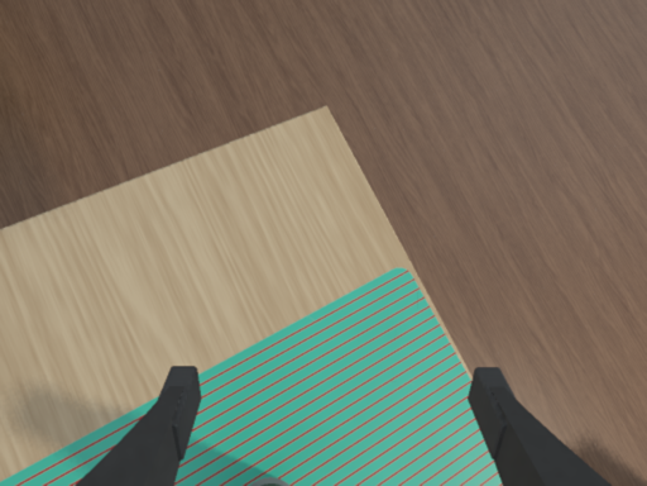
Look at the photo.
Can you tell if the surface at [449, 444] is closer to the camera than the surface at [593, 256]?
yep
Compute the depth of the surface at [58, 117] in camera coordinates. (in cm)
98.6
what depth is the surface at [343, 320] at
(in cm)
35.1
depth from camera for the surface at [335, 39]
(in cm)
115.8
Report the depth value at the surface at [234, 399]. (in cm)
32.4
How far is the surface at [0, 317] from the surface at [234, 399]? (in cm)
17.7
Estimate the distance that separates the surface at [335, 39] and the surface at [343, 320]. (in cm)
100.8
